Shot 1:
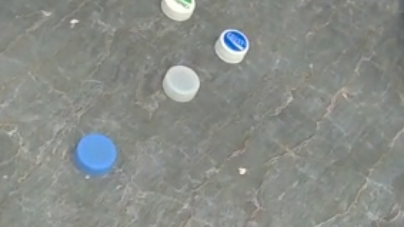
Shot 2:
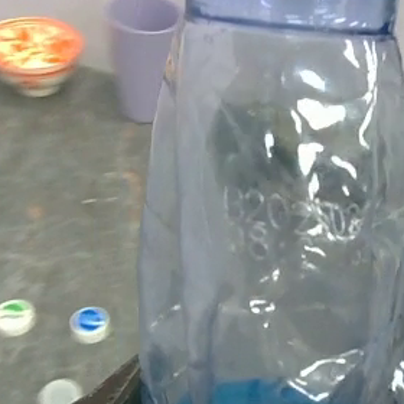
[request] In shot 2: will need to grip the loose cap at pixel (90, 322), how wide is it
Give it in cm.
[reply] 3.4
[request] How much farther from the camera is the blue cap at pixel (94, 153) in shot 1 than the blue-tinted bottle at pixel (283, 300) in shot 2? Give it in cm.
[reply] 37.1
